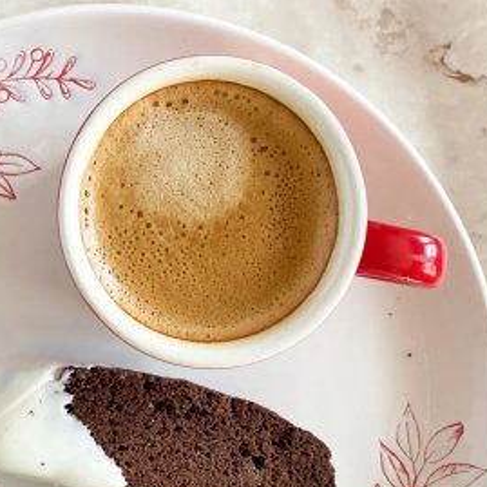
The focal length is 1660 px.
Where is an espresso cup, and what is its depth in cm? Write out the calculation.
Position in the image: (341, 245)
Edge pixels: (62, 176), (442, 267)
Size in pixels = sqrt((442 - 62)**2 + (267 - 176)**2) = 391 px
Physical size ~ 9.0 cm
Distance = focal length * physical size / size in pixels = 1660 * 9.0 / 391 = 38.2 cm
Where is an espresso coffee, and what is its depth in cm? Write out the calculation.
Position in the image: (209, 210)
Edge pixels: (198, 82), (219, 339)
Size in pixels = sqrt((219 - 198)**2 + (339 - 82)**2) = 258 px
Physical size ~ 6.1 cm
Distance = focal length * physical size / size in pixels = 1660 * 6.1 / 258 = 39.2 cm
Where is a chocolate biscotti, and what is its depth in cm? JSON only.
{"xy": [136, 439], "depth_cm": 41.0}
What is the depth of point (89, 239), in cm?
39.2
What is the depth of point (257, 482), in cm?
41.1
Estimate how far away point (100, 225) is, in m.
0.393
